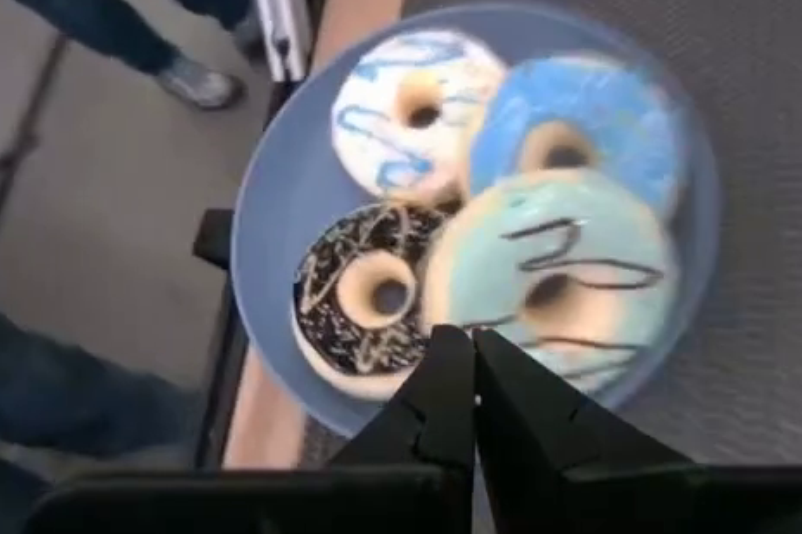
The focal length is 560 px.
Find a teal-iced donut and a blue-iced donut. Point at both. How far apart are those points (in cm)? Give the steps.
Teal-iced donut: at (550, 265), depth ≈ 16.2 cm
Blue-iced donut: at (581, 113), depth ≈ 18.4 cm
Difference across the image ≈ 5.2 cm
Depth difference = 18.4 - 16.2 = 2.2 cm
Total distance = √(difference across the image² + depth difference²) = √(5.2² + 2.2²) = 5.6 cm
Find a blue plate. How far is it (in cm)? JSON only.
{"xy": [301, 190], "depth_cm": 24.5}
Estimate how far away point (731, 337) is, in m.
0.20
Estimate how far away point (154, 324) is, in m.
1.25
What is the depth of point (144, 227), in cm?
136.1
